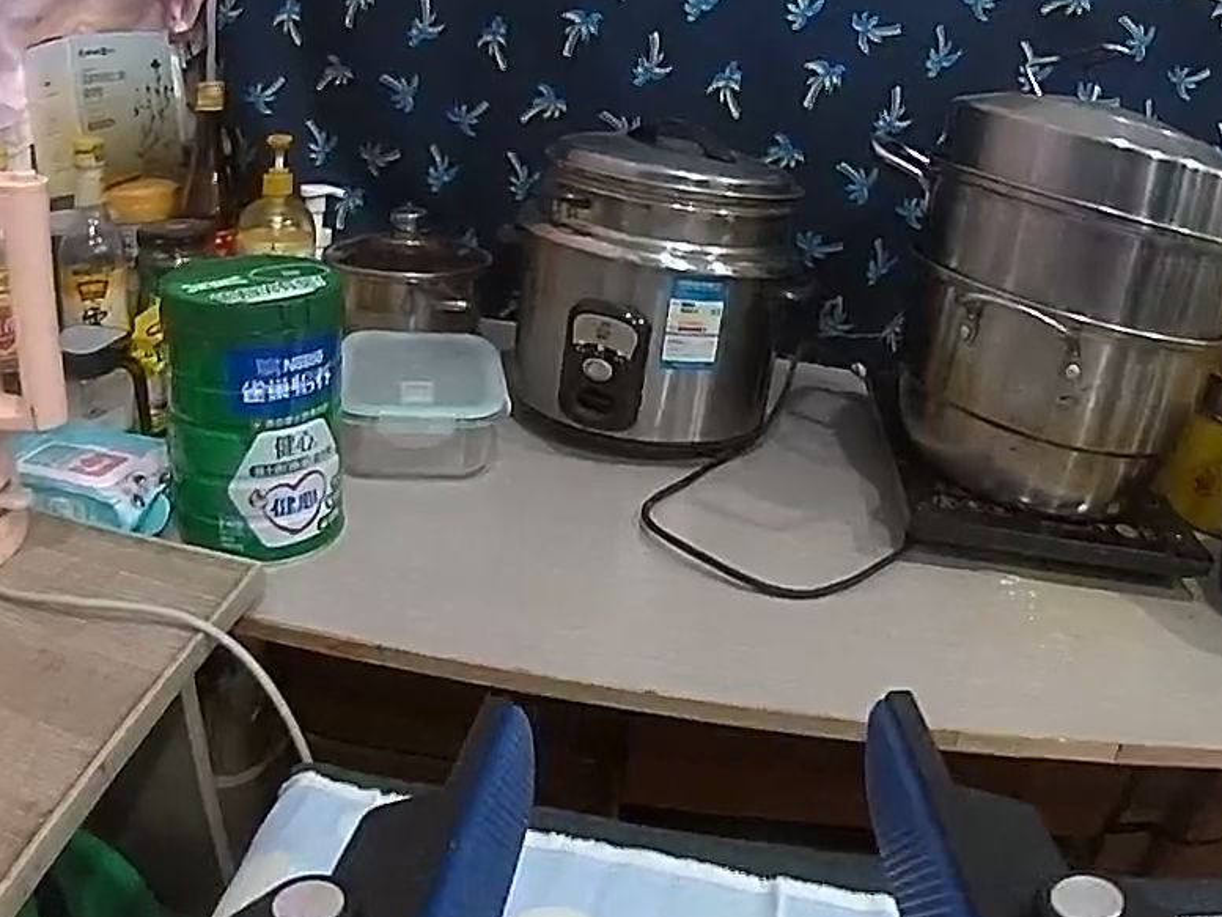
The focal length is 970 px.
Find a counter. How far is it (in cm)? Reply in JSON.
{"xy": [850, 655], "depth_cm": 62.9}
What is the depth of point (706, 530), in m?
0.755
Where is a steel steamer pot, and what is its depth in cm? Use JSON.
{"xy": [1079, 310], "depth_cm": 68.3}
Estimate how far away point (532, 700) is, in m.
0.620
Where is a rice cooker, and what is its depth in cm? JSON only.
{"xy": [653, 310], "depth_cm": 78.5}
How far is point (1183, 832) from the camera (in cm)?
75.5
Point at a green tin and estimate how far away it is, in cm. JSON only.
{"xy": [253, 403], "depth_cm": 56.4}
